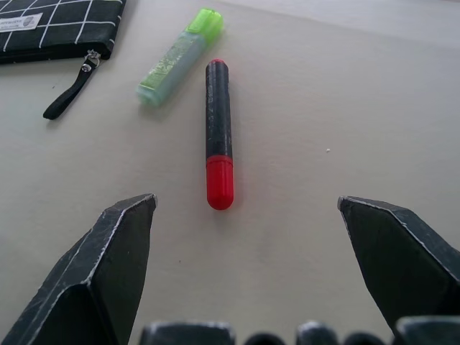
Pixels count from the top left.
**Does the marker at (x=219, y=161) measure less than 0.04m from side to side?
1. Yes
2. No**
1. Yes

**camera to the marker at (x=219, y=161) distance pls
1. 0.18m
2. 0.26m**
1. 0.18m

